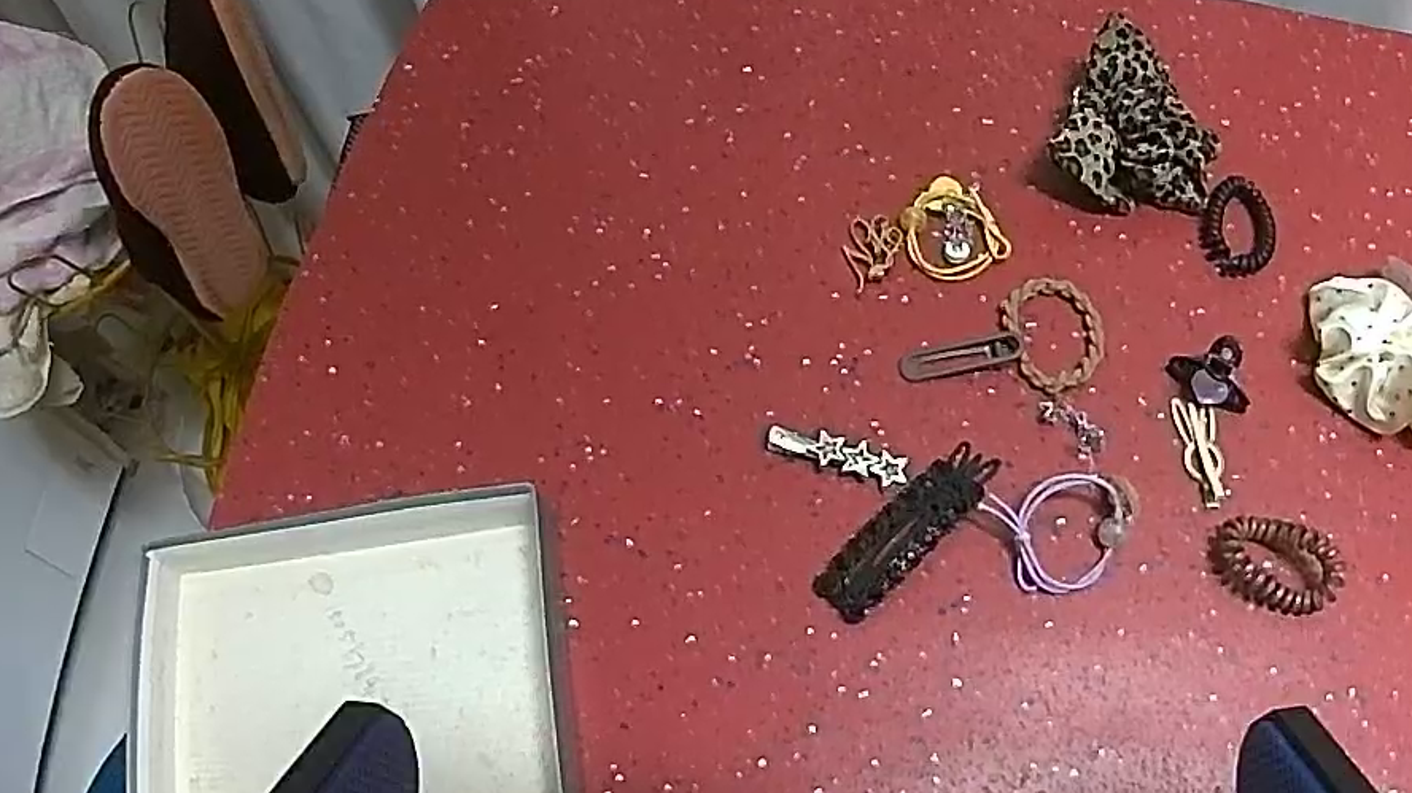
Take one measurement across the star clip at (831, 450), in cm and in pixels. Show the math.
Real size ≈ 6.7 cm
Opposite edges: (766, 429), (910, 476)
Size in the image = √((910 - 766)² + (476 - 429)²) = 151 px
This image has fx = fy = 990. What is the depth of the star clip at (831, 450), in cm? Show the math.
Distance = focal length · real size / size in the image = 990 · 6.7 / 151 = 43.9 cm
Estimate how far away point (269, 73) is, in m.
0.696
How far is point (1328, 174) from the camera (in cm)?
51.4
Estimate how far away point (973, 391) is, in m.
0.454
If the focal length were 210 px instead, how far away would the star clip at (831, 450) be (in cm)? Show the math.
Distance = focal length · real size / size in the image = 210 · 6.7 / 151 = 9.3 cm
